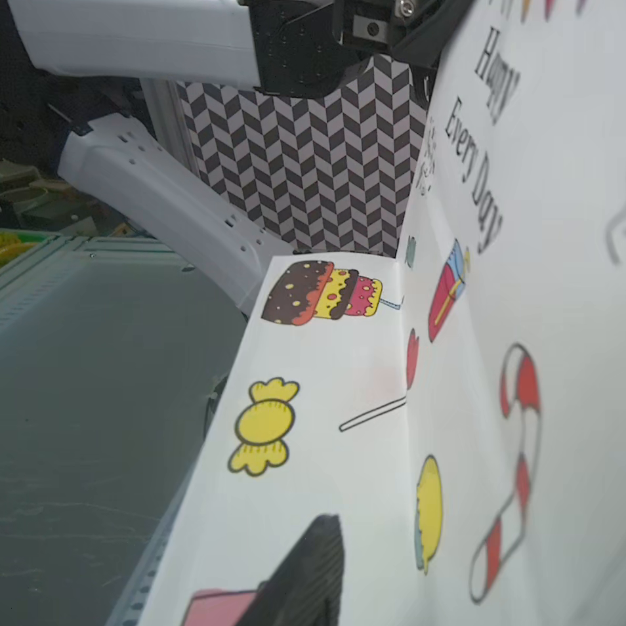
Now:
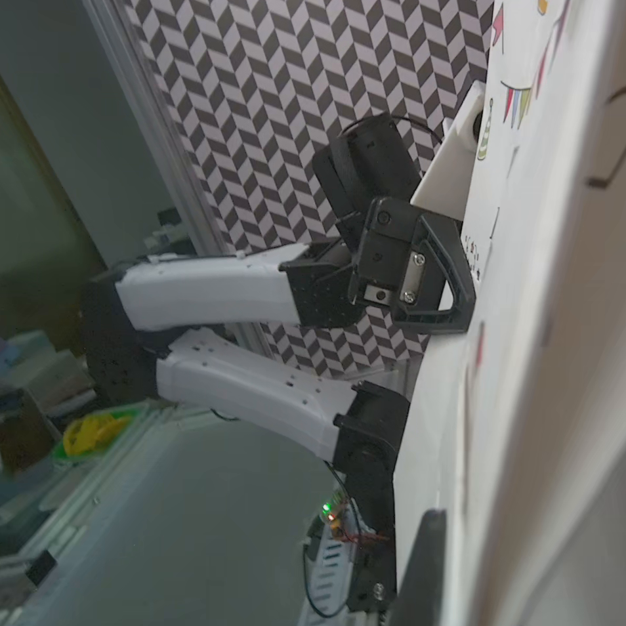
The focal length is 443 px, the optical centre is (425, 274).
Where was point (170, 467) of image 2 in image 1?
[75, 297]
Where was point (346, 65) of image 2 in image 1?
out of view
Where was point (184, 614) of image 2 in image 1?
[67, 435]
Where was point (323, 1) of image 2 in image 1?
out of view
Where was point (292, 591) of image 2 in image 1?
[186, 436]
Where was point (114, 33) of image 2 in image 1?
out of view
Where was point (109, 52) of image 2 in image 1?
out of view
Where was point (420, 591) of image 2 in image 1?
on the gripper
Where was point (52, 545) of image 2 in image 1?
out of view
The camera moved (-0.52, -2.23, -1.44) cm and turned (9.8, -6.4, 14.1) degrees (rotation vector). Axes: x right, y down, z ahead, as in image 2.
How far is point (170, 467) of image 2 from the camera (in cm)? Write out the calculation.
In image 1: (75, 297)
Lens distortion: small, but non-square pixels can throw off triangulation
Depth ≈ 66.6 cm
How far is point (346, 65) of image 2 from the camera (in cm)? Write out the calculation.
In image 1: out of view, so can't triangulate
Depth ≈ 61.1 cm
